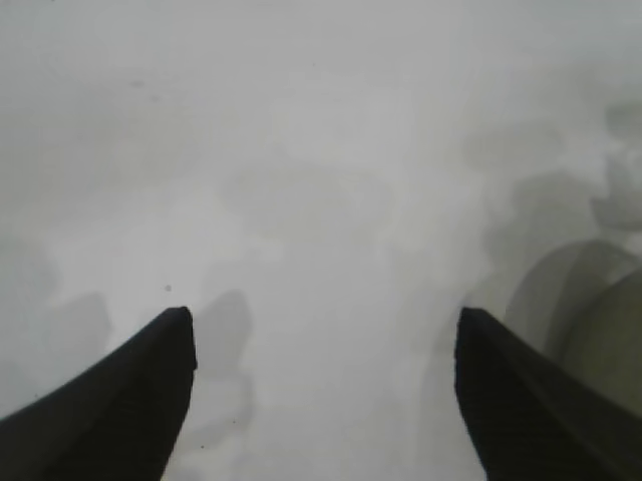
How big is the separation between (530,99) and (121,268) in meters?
0.304

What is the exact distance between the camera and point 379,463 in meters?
0.275

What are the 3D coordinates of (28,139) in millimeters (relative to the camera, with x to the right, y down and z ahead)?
(-131, -38, 230)

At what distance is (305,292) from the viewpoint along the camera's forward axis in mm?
275

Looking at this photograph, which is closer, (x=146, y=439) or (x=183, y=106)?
(x=146, y=439)

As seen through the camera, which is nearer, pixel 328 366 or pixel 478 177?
pixel 328 366

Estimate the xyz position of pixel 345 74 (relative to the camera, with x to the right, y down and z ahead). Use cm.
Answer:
(1.1, -9.3, 31.5)

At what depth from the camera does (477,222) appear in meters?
0.335

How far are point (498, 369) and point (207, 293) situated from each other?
177 millimetres

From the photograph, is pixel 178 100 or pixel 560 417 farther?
pixel 178 100

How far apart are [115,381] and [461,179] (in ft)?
0.937

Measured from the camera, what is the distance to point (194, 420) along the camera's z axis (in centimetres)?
23.7

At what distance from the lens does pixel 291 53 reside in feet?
0.988

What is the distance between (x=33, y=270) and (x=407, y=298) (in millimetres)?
191

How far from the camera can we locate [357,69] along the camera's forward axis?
32.1 cm

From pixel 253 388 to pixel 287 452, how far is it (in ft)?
0.117

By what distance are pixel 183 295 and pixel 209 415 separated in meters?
0.057

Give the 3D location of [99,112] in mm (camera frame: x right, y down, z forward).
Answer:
(-107, -54, 246)

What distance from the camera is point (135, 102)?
0.254 m

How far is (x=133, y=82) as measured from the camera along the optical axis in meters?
0.256

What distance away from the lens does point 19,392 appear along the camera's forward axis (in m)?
0.210

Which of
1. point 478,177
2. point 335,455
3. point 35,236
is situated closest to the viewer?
point 35,236

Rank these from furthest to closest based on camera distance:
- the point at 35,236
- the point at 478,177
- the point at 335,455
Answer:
the point at 478,177 → the point at 335,455 → the point at 35,236
